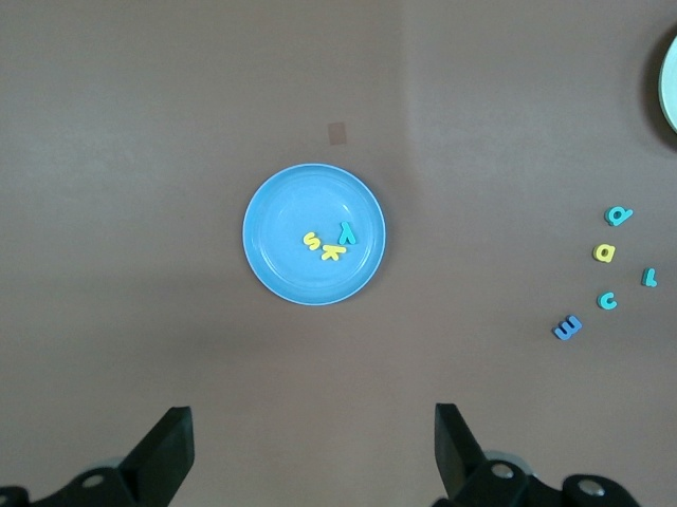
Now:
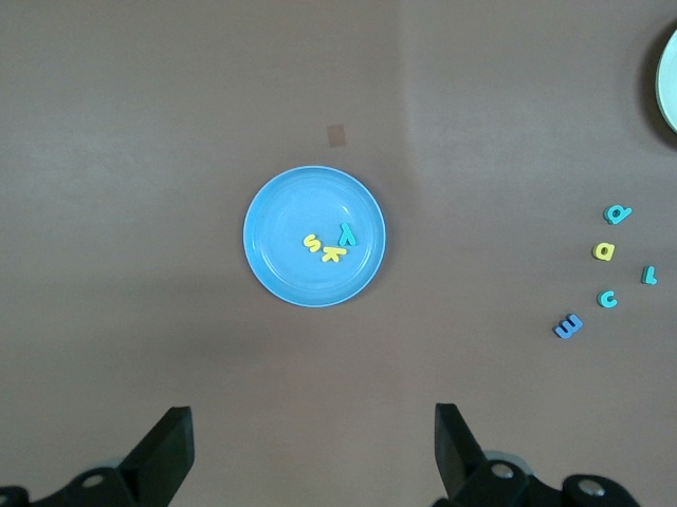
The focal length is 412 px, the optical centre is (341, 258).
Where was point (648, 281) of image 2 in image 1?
[649, 283]
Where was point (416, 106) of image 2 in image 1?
[417, 104]
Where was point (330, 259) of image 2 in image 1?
[330, 257]
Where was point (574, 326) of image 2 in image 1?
[574, 328]
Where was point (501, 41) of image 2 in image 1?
[504, 40]
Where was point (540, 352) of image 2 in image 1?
[538, 353]
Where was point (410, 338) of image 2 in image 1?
[409, 338]
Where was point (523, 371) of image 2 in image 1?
[521, 372]
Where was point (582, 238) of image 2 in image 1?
[582, 239]
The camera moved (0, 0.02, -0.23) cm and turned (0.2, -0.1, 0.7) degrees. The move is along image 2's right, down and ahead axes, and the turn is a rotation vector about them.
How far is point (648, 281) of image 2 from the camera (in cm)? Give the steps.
Same point in image 1: (649, 283)
Lens distortion: small
Corrected for the turn = (649, 283) rotated by (-0.2, 0.1, -0.7) degrees = (650, 281)
Disparity in x = 650 − 648 = 2 px, too small to triangulate
Depth ≈ 59.1 cm
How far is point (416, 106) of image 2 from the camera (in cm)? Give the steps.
Same point in image 1: (417, 104)
Lens distortion: small
Corrected for the turn = (417, 104) rotated by (-0.2, 0.1, -0.7) degrees = (416, 105)
Disparity in y = 105 − 106 = -1 px, too small to triangulate
Depth ≈ 56.8 cm
